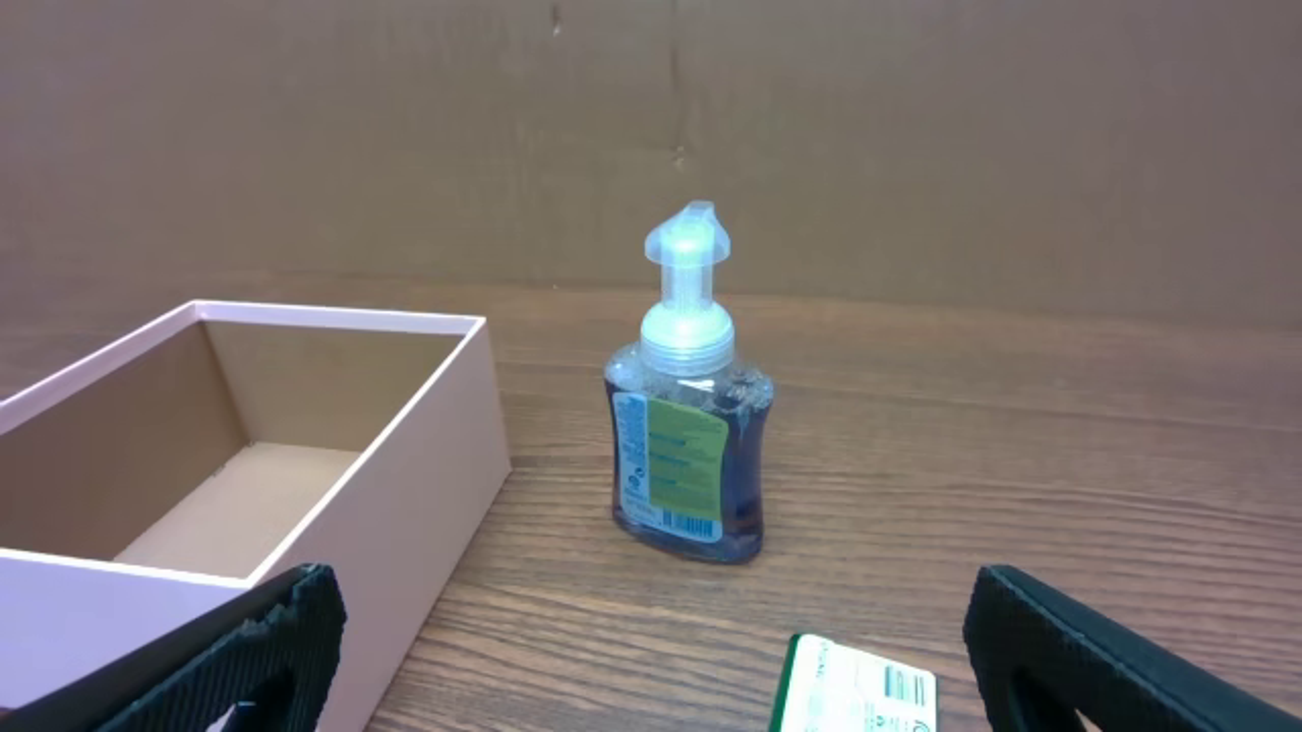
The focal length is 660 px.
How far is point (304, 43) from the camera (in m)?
0.584
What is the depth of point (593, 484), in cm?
39.2
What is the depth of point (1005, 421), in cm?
43.4
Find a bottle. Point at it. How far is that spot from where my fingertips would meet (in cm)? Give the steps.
Where the fingertips would meet: at (643, 605), depth: about 9.5 cm
Bottle: at (688, 395), depth: about 29.2 cm
Forward = object depth - fingertip depth = 29.2 - 9.5 = 19.7 cm
Right of the fingertips: about 1.9 cm
Down from the fingertips: about -2.0 cm
Straight-line distance = sqrt(forward^2 + right^2 + down^2) = sqrt(19.7^2 + 1.9^2 + (-2.0)^2) = 19.9 cm
